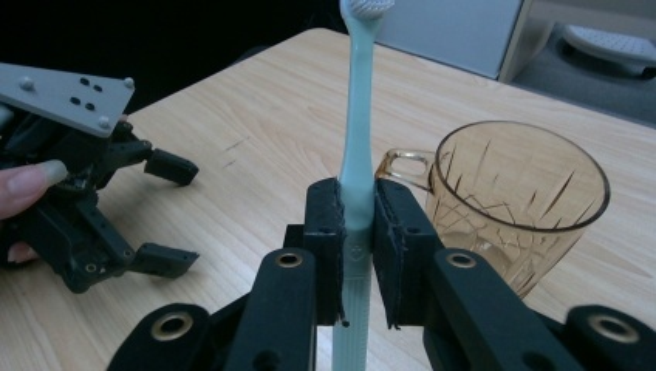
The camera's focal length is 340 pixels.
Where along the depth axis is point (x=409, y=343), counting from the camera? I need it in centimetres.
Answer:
It's roughly 20.3 centimetres from the lens.
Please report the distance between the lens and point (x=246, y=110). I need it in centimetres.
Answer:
Roughly 39.0 centimetres from the viewpoint.
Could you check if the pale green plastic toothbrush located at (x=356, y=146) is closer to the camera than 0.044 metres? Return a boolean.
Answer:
false
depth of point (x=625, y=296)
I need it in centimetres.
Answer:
Estimated at 21.7 centimetres.
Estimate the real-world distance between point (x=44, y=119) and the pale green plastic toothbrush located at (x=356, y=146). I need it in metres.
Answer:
Close to 0.175 metres.
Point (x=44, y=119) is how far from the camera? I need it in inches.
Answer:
Approximately 6.9 inches.
